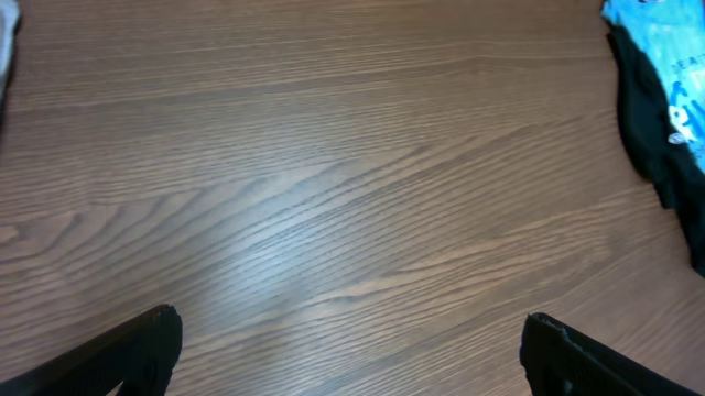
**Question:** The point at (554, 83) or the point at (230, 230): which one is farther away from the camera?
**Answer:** the point at (554, 83)

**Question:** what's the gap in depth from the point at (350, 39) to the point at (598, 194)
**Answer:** 8.1 centimeters

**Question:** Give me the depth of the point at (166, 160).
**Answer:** 30.8 centimeters

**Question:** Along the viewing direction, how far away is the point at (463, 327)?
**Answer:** 36.9 centimeters

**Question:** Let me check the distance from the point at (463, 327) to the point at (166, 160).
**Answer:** 32.7 centimeters

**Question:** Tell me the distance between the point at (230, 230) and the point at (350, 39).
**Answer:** 24.8 centimeters

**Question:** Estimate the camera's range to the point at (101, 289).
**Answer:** 27.2 centimeters

